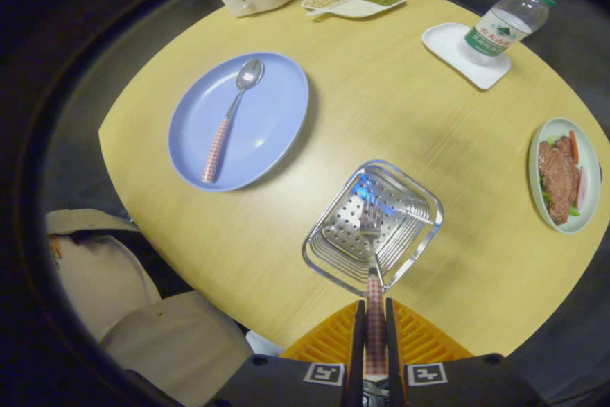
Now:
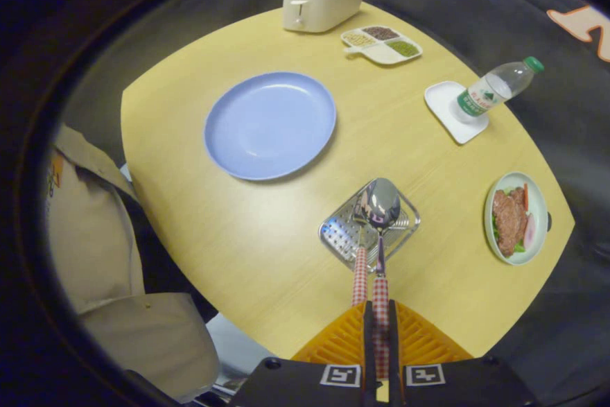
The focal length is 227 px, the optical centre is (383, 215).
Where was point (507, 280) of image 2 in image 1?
[559, 252]
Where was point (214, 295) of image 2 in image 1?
[235, 312]
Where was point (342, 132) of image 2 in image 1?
[326, 102]
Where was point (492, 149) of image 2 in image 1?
[523, 92]
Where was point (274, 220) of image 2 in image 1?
[272, 225]
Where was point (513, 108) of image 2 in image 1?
[534, 48]
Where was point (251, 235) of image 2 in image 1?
[253, 246]
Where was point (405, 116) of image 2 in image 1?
[403, 66]
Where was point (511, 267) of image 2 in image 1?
[564, 237]
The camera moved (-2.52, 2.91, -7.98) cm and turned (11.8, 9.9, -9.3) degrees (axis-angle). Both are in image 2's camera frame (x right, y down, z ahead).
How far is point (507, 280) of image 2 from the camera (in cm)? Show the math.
Same point in image 1: (559, 252)
Lens distortion: too large to triangulate
Estimated depth ≈ 39.9 cm
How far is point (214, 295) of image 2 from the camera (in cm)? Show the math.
Same point in image 1: (235, 312)
Lens distortion: too large to triangulate
Estimated depth ≈ 26.3 cm
